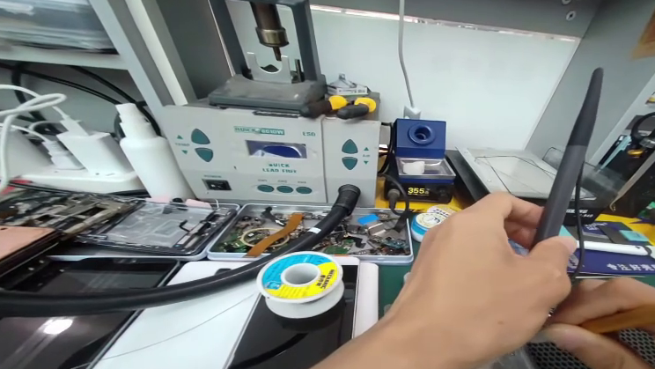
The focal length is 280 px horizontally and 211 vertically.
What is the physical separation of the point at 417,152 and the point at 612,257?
0.931 ft

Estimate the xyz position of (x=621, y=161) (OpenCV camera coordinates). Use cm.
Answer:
(35.8, -4.5, 27.8)

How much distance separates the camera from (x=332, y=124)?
10.95 inches

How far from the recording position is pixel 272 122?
28.6 cm

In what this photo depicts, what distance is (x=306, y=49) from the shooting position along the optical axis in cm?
30.9

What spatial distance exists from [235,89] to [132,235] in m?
0.196

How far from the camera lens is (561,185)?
5.41 inches

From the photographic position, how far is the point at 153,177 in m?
0.348

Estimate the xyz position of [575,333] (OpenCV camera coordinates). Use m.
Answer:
(0.110, 0.088, 0.091)

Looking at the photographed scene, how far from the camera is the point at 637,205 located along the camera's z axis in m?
0.297

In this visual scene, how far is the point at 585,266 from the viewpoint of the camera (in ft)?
0.704

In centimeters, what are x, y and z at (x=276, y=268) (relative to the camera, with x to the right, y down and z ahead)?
(-3.4, 7.8, 20.3)

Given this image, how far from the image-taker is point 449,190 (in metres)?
0.346

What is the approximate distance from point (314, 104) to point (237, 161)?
0.102 meters

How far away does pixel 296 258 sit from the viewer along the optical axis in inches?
8.36
